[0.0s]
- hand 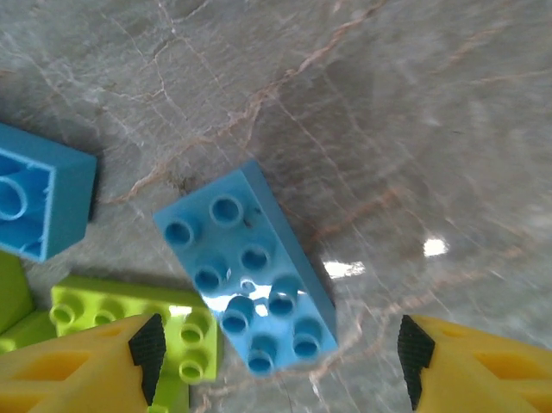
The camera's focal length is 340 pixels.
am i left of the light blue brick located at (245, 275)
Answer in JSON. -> {"value": false}
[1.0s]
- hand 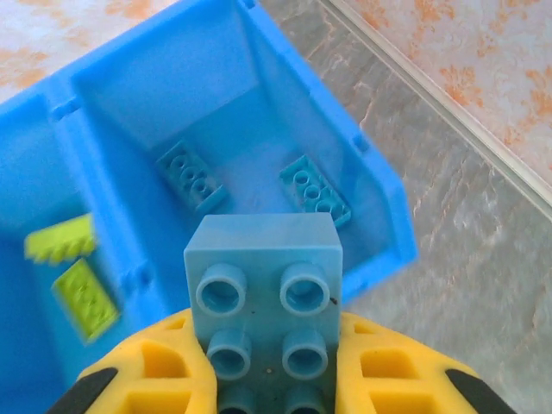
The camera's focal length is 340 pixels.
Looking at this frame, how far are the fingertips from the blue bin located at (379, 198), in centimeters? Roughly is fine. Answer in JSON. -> {"value_cm": 12}
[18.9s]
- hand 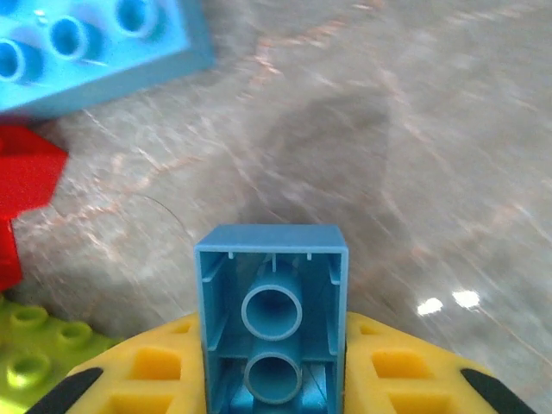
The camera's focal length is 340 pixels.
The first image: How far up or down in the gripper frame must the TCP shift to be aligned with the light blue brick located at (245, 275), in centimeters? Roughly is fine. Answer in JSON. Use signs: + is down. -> {"down_cm": -1}
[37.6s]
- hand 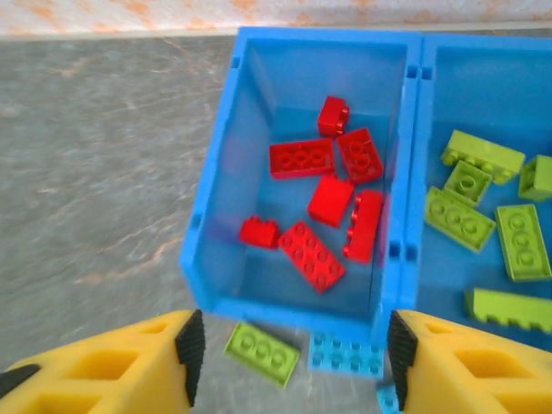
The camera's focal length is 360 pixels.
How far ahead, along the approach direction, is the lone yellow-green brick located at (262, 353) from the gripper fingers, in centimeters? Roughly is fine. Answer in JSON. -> {"value_cm": 16}
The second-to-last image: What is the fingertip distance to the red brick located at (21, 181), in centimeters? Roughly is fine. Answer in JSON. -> {"value_cm": 8}
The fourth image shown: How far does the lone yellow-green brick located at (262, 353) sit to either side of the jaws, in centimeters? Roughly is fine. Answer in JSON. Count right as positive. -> {"right_cm": -3}
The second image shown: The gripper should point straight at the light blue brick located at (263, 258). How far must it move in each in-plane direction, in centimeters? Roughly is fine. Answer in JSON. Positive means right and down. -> {"right_cm": 0, "down_cm": -3}
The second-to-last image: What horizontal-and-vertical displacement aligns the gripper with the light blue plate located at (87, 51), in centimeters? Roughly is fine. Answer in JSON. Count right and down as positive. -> {"right_cm": -4, "down_cm": -7}
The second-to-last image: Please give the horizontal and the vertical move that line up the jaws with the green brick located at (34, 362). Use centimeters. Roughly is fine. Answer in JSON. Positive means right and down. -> {"right_cm": -7, "down_cm": 1}
